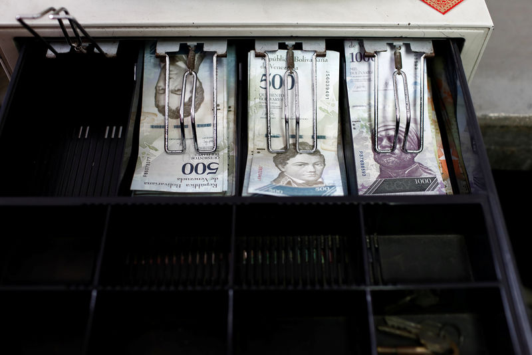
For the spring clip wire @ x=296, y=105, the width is 3.6 centimetres.
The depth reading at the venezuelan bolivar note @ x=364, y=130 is 48.2 centimetres.
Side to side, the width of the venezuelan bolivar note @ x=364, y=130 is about 5.7 centimetres.
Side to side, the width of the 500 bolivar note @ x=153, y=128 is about 6.7 centimetres.
